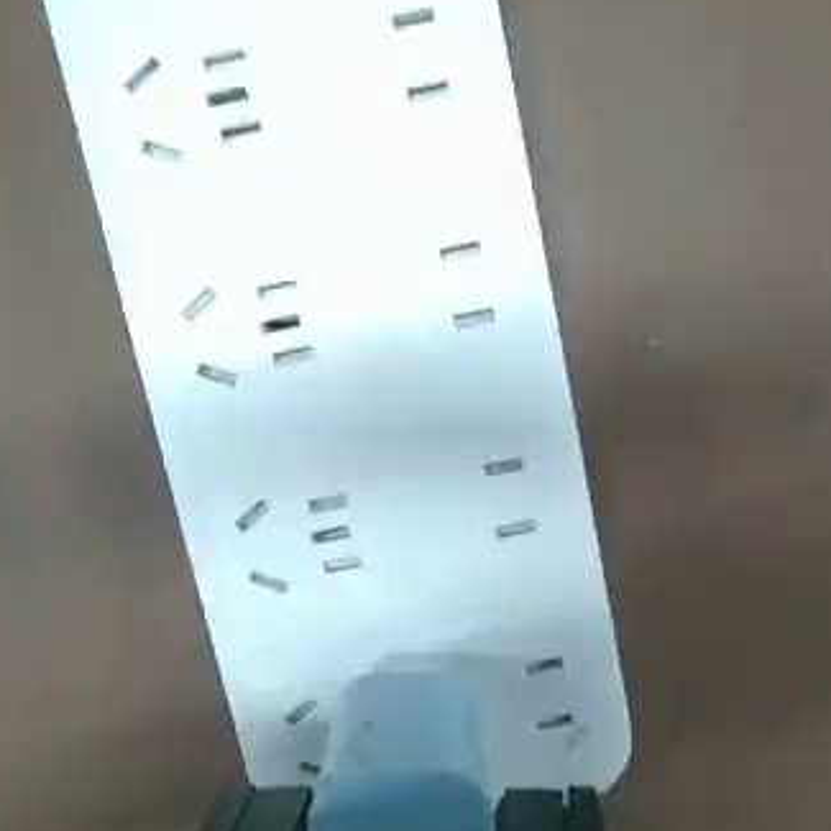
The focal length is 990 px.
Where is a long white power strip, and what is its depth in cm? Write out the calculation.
Position in the image: (287, 70)
Opposite edges: (142, 377), (551, 300)
Apparent size = √((551 − 142)² + (377 − 300)²) = 416 px
Real size ≈ 8.0 cm
Depth = focal length × real size / apparent size = 990 × 8.0 / 416 = 19.0 cm
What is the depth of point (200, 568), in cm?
19.7
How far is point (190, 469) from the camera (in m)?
0.193
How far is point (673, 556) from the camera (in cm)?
22.3
